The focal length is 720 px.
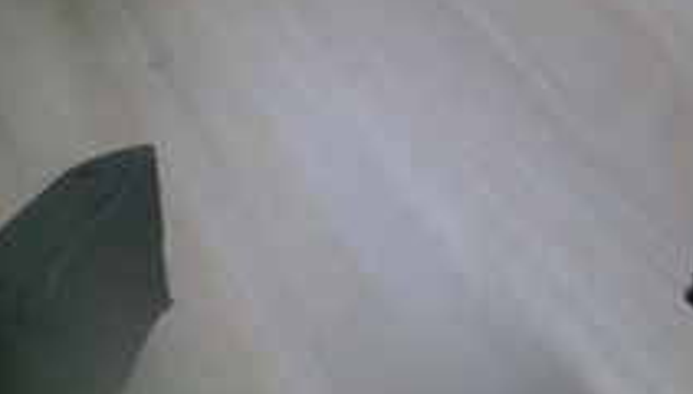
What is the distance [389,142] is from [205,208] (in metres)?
0.047

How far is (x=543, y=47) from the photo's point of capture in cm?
18.2

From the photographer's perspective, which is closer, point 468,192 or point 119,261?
point 119,261

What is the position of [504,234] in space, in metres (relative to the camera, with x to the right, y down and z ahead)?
(0.035, 0.008, 0.160)

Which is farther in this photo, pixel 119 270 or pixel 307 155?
pixel 307 155

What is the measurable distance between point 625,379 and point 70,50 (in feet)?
0.532

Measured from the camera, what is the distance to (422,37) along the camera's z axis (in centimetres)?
18.8

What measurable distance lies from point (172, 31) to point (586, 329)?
132 mm

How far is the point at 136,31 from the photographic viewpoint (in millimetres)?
199

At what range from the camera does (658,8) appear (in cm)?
18.5

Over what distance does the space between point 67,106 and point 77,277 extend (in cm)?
13.0

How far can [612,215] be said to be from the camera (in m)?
0.160

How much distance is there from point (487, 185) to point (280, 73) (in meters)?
0.062

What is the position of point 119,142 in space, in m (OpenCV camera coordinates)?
(-0.057, -0.014, 0.182)

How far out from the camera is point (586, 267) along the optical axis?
155mm

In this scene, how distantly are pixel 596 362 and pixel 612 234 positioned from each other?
0.029 meters

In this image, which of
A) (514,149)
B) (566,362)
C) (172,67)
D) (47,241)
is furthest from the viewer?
(172,67)

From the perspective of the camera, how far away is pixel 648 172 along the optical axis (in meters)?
0.163

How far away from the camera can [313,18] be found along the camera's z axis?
0.638ft

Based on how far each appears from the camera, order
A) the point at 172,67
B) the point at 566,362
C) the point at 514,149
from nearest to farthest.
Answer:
the point at 566,362 → the point at 514,149 → the point at 172,67

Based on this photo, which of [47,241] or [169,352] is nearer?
[47,241]

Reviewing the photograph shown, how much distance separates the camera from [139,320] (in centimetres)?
8.7

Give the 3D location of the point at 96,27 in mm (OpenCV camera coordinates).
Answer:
(-70, -48, 201)
